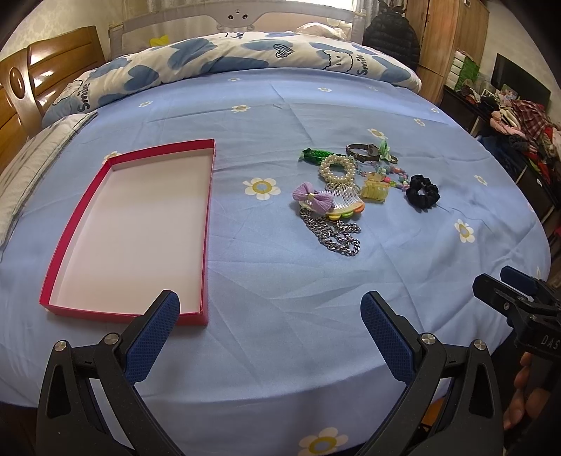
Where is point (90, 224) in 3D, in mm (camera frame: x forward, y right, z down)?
(234, -262, -10)

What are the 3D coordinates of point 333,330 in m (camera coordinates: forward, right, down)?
(0.168, 0.055, 0.086)

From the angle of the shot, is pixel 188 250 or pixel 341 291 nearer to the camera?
pixel 341 291

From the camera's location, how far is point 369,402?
4.88 inches

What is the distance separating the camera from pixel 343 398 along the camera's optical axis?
12.9 centimetres

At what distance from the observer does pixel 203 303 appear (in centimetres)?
16.1

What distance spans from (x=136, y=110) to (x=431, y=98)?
2348mm

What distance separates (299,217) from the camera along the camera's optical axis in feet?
0.842

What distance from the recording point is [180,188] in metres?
0.283

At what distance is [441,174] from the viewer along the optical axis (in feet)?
1.133

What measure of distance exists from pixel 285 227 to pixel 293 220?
1.5 centimetres

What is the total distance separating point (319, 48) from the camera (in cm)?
71.6

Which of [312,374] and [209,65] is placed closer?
[312,374]

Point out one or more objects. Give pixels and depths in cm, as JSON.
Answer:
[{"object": "red tray", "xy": [205, 196], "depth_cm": 27.3}, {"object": "blue bed", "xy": [281, 105], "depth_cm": 47.6}]

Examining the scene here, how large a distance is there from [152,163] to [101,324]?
271mm

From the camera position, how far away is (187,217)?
0.249 m

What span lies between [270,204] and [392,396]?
0.824ft

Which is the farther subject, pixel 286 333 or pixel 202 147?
pixel 202 147
